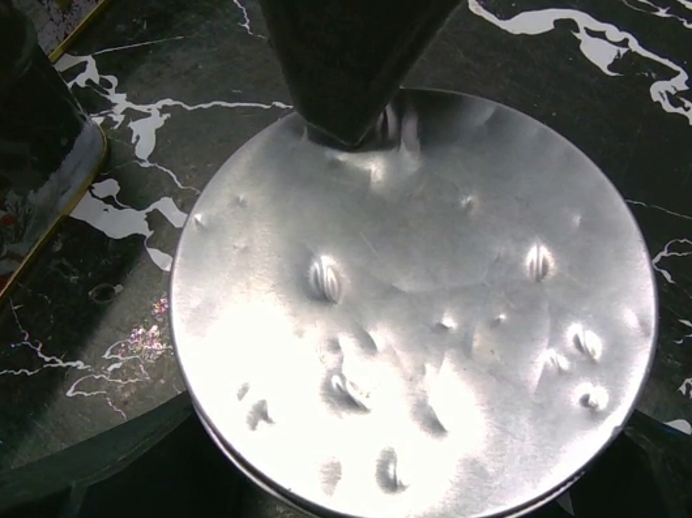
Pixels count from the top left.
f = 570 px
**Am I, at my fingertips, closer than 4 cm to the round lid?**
no

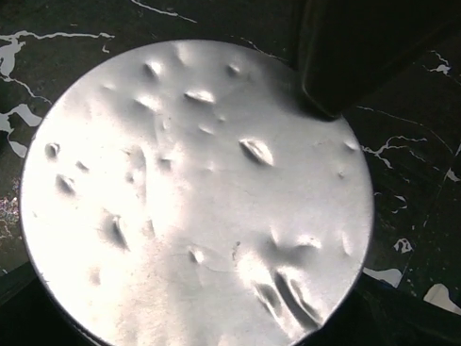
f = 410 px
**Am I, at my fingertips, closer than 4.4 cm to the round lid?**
no

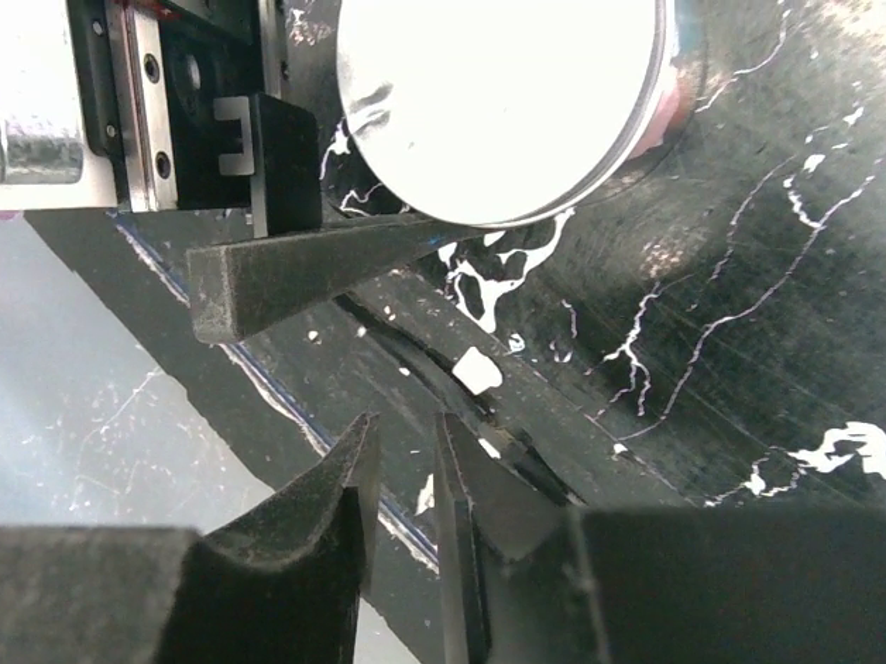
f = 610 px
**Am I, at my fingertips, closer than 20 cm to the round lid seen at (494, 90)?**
yes

